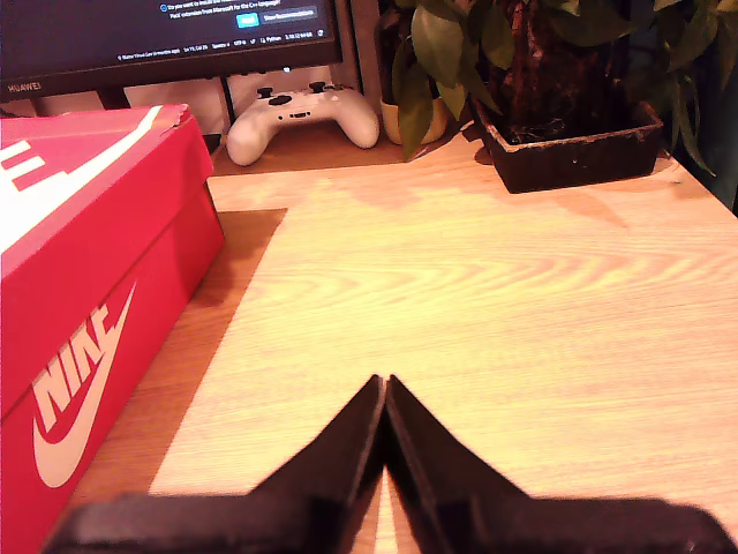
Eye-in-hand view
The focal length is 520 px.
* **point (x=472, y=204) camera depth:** 429 mm
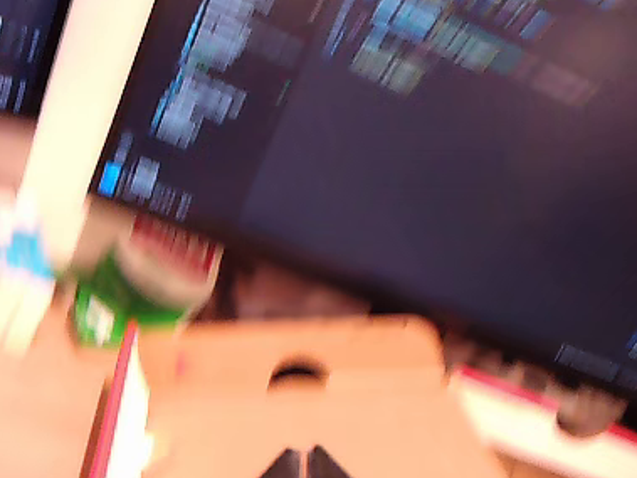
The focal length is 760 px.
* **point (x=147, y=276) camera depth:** 609 mm
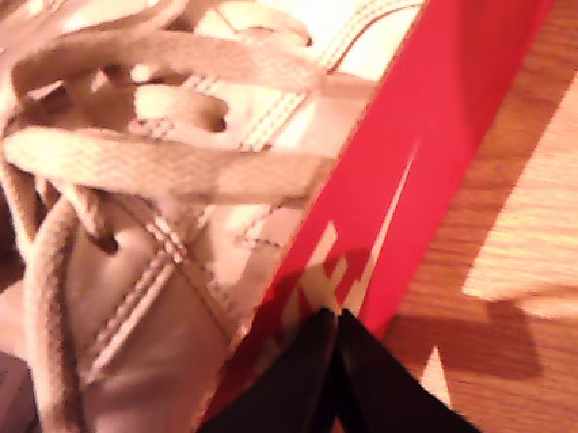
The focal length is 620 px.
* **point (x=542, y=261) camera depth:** 172 mm
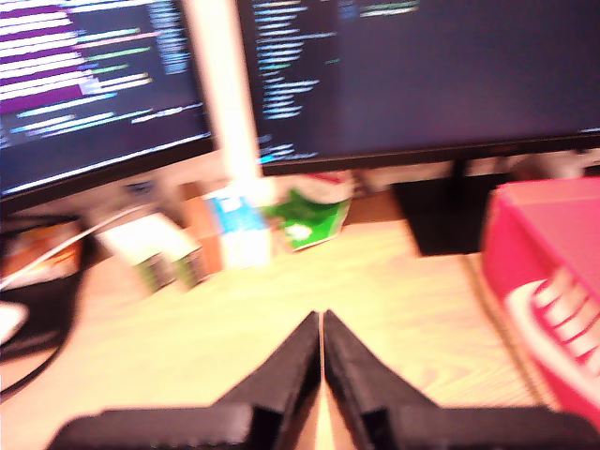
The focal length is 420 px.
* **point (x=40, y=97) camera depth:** 415 mm
